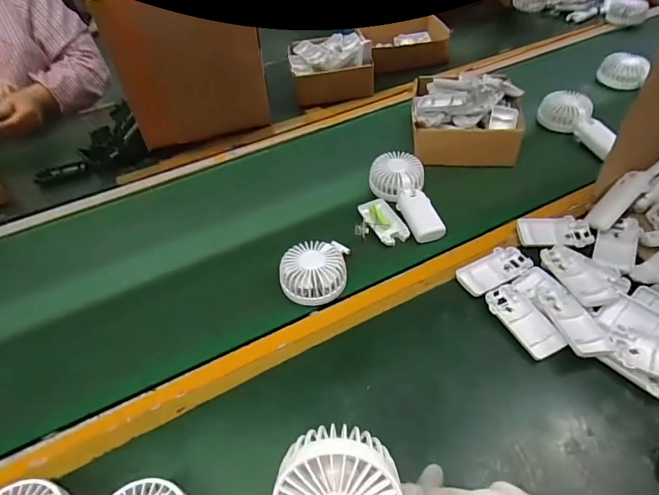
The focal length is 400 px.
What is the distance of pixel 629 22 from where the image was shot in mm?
1017

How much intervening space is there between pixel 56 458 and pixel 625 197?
0.74 meters

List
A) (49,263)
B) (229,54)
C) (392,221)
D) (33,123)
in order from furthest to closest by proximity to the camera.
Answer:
(33,123)
(229,54)
(49,263)
(392,221)

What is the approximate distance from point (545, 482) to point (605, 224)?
349 mm

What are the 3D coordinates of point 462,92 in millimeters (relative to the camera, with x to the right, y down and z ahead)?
(237, -274, 716)

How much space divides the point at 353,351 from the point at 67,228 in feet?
1.77

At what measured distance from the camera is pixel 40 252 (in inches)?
27.22

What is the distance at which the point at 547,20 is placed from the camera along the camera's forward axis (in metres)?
1.16

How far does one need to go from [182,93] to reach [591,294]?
73.1cm

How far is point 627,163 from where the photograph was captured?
1.783ft

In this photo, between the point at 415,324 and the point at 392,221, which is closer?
the point at 415,324

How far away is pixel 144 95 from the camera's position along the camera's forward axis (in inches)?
28.62

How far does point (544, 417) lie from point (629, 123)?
372 mm

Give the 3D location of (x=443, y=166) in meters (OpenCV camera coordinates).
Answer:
(0.206, -0.145, 0.728)

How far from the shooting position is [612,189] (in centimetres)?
55.2

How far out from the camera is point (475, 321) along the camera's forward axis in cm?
49.1

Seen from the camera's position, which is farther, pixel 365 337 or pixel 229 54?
pixel 229 54

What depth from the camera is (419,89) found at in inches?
31.53

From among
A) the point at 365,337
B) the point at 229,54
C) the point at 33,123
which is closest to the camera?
the point at 365,337

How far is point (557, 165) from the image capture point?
2.260 feet

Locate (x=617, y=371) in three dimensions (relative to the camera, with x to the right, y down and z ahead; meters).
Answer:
(0.304, 0.131, 0.426)

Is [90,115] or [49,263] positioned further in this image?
[90,115]

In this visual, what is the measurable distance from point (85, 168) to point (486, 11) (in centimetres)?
119.9
